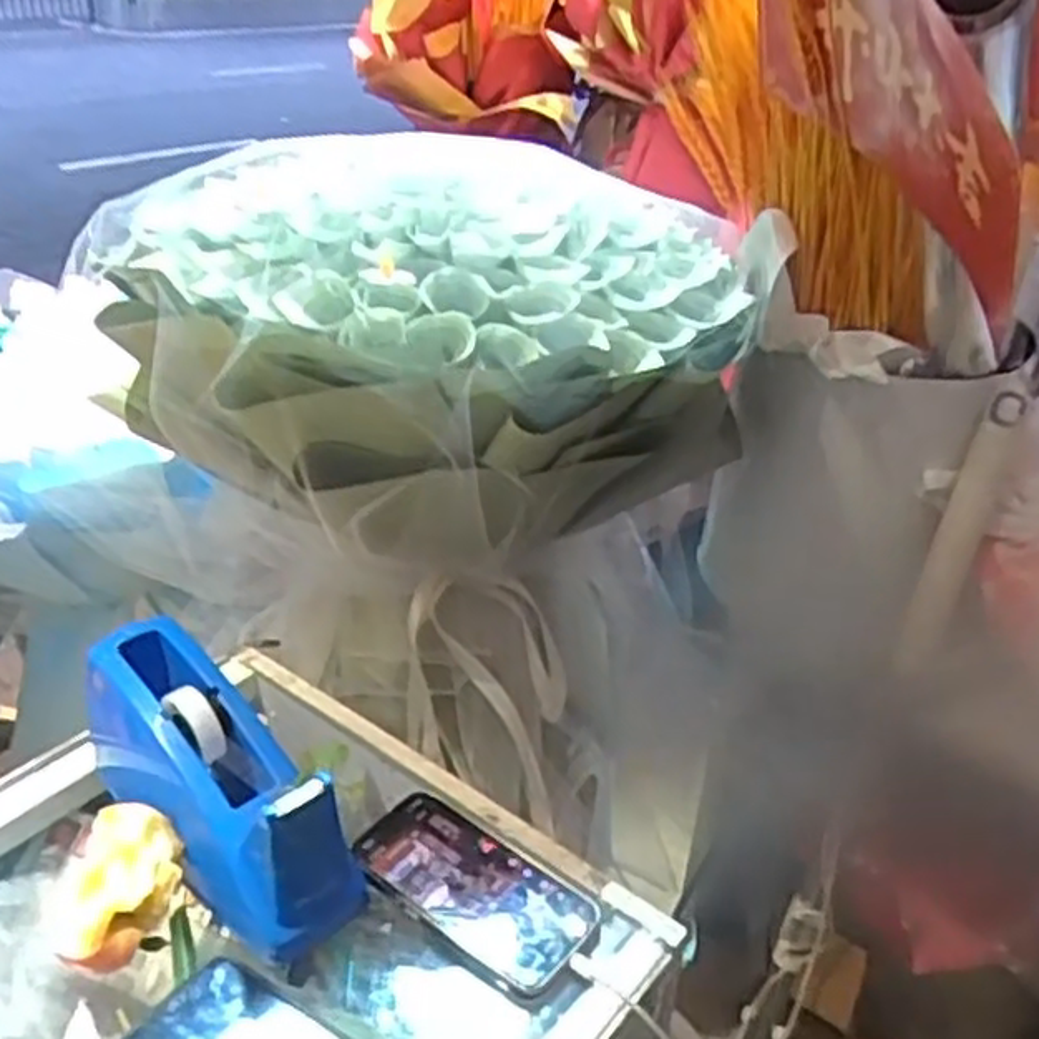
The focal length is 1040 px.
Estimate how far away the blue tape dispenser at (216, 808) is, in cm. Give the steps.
Opposite edges: (97, 641), (342, 925)
Actual size parallel to the image plane ≈ 22.3 cm
Apparent size = √((342 − 97)² + (925 − 641)²) = 375 px
Distance = focal length × actual size ÷ apparent size = 1040 × 22.3 ÷ 375 = 61.8 cm
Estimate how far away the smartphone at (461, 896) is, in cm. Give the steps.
Opposite edges: (385, 813), (569, 963)
Actual size parallel to the image plane ≈ 14.1 cm
Apparent size = √((569 − 385)² + (963 − 813)²) = 237 px
Distance = focal length × actual size ÷ apparent size = 1040 × 14.1 ÷ 237 = 61.9 cm
